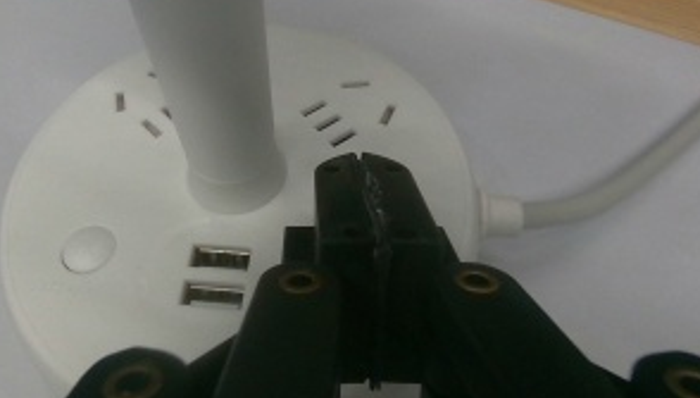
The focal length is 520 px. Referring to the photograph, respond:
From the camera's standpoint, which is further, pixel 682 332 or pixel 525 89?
pixel 525 89

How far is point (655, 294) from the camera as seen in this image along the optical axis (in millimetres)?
146

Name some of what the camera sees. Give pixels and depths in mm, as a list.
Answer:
- round button (89, 249): 112 mm
- stem (191, 32): 80 mm

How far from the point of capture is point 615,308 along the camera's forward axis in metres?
0.14

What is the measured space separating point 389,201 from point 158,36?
47 mm

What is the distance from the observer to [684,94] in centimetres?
18.9

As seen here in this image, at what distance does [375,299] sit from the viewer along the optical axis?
80 mm

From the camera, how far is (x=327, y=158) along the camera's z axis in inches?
5.06

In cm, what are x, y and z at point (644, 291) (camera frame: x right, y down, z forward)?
(7.8, 2.5, 14.7)

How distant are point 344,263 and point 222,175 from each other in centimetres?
4.4

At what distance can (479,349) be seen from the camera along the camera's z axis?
6.3 cm

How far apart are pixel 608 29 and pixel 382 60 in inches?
4.34

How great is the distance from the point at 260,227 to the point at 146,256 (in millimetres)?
26

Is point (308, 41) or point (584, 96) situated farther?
point (584, 96)

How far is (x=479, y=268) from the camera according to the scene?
7.9cm

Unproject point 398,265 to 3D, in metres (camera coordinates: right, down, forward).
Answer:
(0.007, 0.010, 0.079)

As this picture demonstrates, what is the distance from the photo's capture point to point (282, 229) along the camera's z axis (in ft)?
0.38

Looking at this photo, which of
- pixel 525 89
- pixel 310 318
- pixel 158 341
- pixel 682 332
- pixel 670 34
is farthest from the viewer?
pixel 670 34
